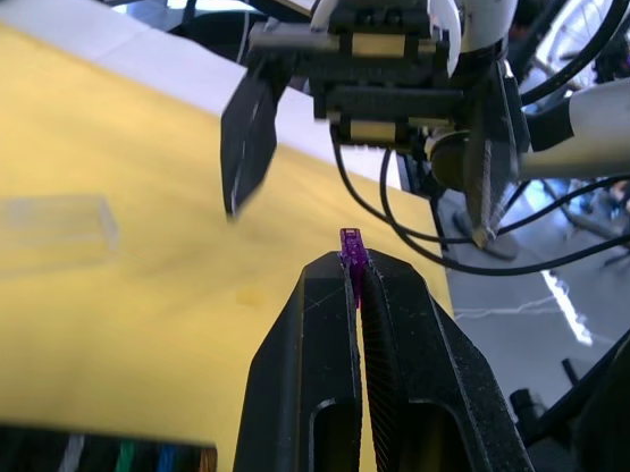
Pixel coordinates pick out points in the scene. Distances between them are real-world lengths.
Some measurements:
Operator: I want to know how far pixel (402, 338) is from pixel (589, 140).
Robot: approximately 30.0 centimeters
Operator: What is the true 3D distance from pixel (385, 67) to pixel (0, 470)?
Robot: approximately 20.0 centimeters
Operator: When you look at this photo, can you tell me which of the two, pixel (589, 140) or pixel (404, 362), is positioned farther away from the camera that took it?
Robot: pixel (589, 140)
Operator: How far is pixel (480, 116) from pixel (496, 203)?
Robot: approximately 3.9 centimeters
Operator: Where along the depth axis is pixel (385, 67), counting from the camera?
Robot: approximately 16.1 centimeters
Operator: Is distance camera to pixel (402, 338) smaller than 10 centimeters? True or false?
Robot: true
